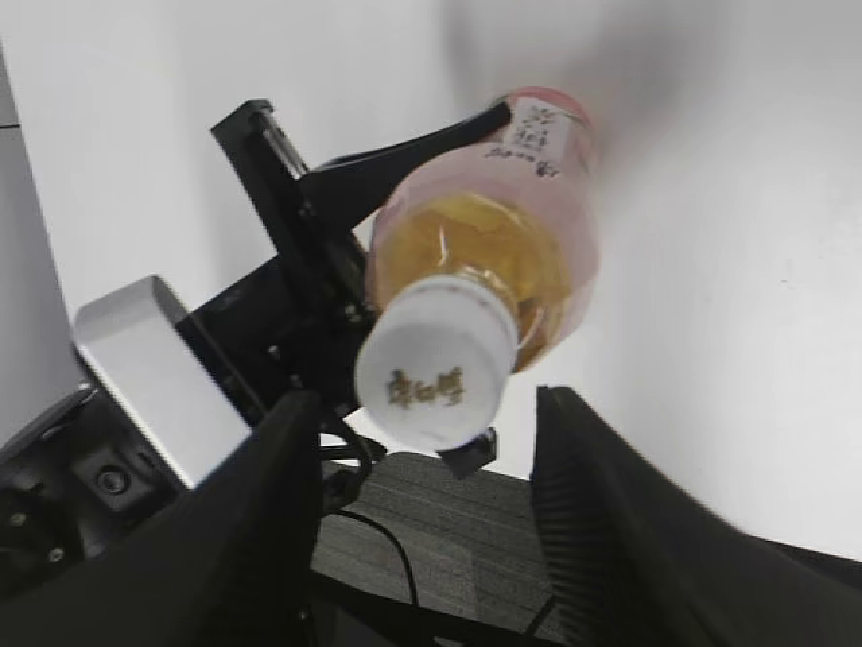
so where's the bottle relative to the camera? x, y, z please, in centimetres, axes x right, y down, z forward. (1.1, -0.9, 15.4)
